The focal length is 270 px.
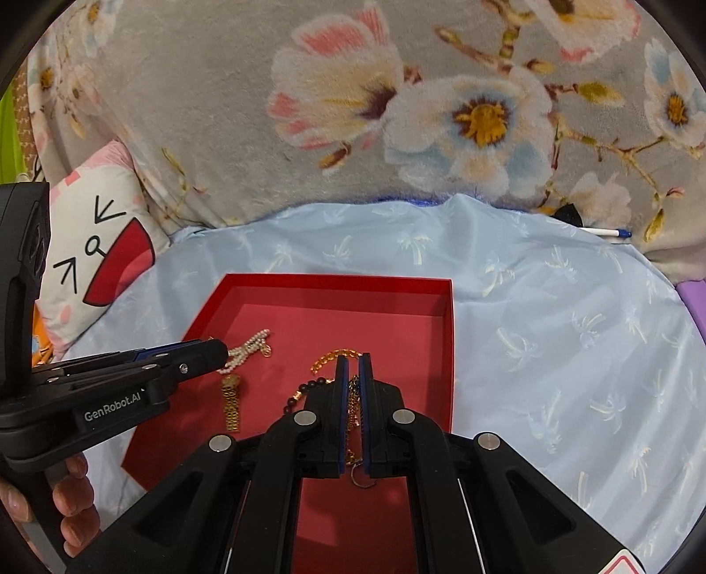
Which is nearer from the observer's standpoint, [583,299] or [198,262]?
[583,299]

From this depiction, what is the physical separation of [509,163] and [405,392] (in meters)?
0.299

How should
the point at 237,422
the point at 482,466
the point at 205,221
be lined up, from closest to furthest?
the point at 482,466
the point at 237,422
the point at 205,221

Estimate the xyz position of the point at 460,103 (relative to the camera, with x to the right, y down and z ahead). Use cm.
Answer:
(11.6, -21.3, 23.0)

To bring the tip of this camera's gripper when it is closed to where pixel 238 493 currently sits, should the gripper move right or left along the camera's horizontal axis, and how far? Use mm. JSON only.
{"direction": "left", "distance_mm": 34}

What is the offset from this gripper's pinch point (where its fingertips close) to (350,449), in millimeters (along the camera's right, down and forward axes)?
(-4, 78, 54)

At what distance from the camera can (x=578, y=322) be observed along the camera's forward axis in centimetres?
20.5

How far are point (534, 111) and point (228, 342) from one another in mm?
435

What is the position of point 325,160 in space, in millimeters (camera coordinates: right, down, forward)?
(-39, -185, 339)

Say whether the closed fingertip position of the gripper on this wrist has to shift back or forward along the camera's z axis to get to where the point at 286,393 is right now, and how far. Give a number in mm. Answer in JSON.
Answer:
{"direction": "forward", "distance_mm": 97}

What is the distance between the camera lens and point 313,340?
0.262m

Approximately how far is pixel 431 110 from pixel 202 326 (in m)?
0.343

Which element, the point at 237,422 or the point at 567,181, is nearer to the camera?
the point at 237,422

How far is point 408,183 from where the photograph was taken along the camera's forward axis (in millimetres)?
348

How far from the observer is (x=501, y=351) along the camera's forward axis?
217 millimetres

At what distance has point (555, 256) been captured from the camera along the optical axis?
0.806ft

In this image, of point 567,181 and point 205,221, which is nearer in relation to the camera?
point 567,181

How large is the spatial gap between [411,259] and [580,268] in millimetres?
203

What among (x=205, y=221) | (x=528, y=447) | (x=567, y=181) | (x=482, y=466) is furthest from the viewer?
(x=205, y=221)

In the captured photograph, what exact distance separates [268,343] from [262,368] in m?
0.029

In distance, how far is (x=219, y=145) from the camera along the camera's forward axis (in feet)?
1.077

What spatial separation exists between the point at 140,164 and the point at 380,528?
67.4 cm

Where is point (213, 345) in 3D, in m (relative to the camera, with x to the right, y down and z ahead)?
(-0.083, 0.029, 0.144)

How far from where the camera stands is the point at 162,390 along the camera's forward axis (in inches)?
3.17

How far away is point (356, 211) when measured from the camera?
377 mm

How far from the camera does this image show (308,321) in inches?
11.03

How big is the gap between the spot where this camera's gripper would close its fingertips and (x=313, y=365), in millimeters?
121
